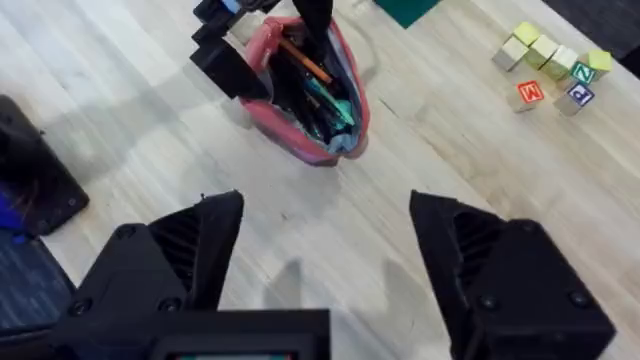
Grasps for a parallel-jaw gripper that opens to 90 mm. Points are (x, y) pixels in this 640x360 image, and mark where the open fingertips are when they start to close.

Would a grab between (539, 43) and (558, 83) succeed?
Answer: No

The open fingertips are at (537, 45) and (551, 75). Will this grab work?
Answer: No

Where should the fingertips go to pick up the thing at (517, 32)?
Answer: [[543, 88], [591, 119]]

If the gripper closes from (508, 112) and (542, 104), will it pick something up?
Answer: Yes

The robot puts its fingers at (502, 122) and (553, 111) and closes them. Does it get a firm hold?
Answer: No

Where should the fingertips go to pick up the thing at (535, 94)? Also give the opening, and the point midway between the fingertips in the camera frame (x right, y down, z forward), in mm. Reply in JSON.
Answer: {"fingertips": [[497, 108], [548, 98]], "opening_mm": 78, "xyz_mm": [281, -101, 518]}

